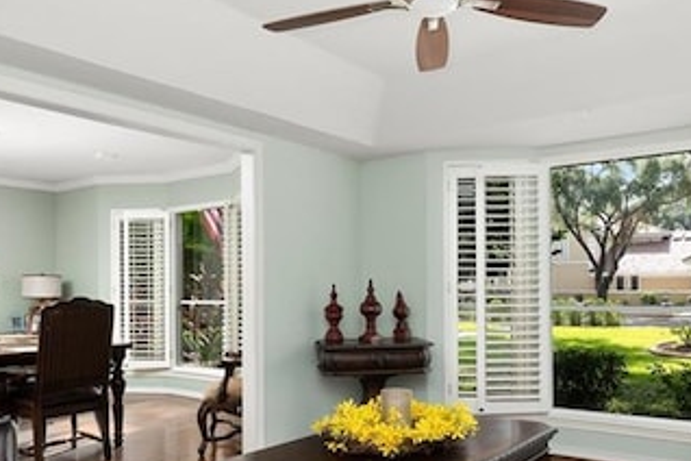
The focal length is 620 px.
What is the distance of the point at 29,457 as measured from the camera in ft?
15.0

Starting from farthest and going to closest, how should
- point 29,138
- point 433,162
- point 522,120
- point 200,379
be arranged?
point 200,379
point 29,138
point 433,162
point 522,120

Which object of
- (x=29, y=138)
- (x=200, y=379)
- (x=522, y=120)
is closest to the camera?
(x=522, y=120)

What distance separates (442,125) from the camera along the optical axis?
4.25 metres

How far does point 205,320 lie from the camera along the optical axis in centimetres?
737

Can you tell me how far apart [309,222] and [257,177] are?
553 millimetres

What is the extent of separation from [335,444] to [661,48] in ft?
8.50

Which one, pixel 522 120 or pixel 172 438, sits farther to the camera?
pixel 172 438

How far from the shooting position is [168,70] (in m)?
3.32

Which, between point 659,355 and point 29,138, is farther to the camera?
point 29,138

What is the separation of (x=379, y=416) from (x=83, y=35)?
2124 mm

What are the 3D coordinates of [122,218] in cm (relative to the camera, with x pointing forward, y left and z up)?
(768, 258, 10)

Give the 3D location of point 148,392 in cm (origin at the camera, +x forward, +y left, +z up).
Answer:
(734, 225, -191)

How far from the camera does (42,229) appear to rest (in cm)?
809

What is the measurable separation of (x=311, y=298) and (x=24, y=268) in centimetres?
484

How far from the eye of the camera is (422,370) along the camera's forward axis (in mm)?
4371

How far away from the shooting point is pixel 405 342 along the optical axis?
4432 mm

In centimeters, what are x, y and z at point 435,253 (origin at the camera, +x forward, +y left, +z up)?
(461, -69, -18)

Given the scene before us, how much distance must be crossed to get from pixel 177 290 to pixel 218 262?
0.63 metres

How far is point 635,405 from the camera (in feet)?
14.8

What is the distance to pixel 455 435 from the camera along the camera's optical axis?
232 cm

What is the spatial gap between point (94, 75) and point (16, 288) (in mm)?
5465
